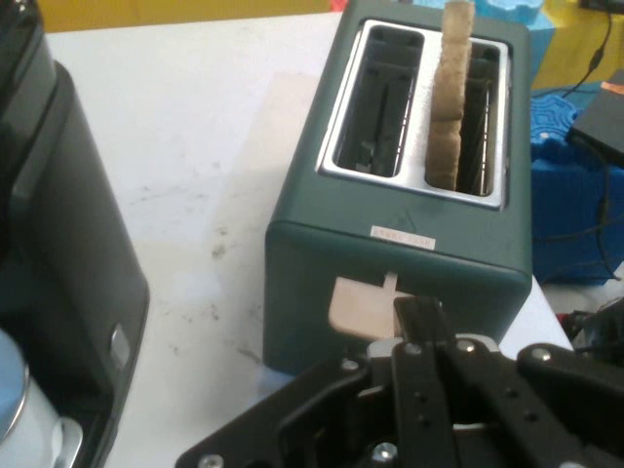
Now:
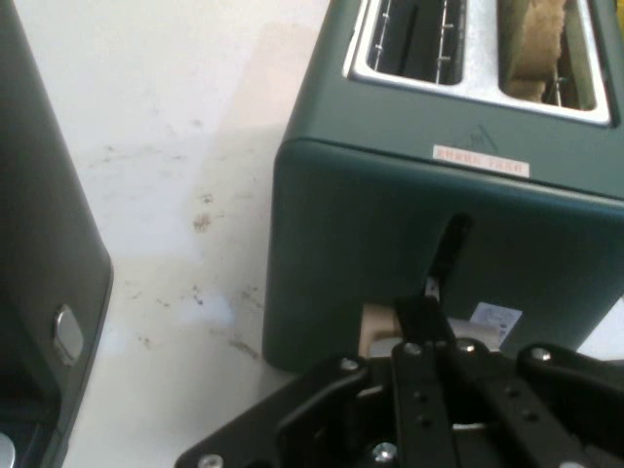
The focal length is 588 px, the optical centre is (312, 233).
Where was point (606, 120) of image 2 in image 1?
[497, 203]
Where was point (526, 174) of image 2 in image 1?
[433, 247]
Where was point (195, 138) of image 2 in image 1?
[214, 179]
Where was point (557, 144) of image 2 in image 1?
[459, 224]
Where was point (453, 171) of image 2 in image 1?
[384, 245]
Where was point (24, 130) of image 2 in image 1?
[92, 206]
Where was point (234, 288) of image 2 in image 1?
[243, 306]
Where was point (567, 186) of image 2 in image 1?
[461, 256]
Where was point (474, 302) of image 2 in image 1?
hidden
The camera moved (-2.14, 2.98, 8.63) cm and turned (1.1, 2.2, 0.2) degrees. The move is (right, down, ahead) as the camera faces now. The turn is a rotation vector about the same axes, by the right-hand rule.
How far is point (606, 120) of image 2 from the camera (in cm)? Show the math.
In image 1: (497, 203)
Lens distortion: small
With the camera's turn undone = (497, 203) rotated by (-1.1, -2.2, -0.2) degrees = (472, 214)
Parallax in x = 472 - 606 = -134 px
Pixels from centre = 472 - 312 = 160 px
Depth = (focal length * move right - pixels from centre * move ahead) / parallax = (588 * (-2.14) - 160 * 8.63) / (-134) = (-1258.32 - 1380.8) / (-134) = -2639.12 / (-134) = 19.7 cm
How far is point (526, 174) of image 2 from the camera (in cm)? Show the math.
In image 1: (433, 247)
Lens distortion: small
With the camera's turn undone = (433, 247) rotated by (-1.1, -2.2, -0.2) degrees = (410, 258)
Parallax in x = 410 - 526 = -116 px
Pixels from centre = 410 - 312 = 98 px
Depth = (focal length * move right - pixels from centre * move ahead) / parallax = (588 * (-2.14) - 98 * 8.63) / (-116) = (-1258.32 - 845.74) / (-116) = -2104.06 / (-116) = 18.1 cm
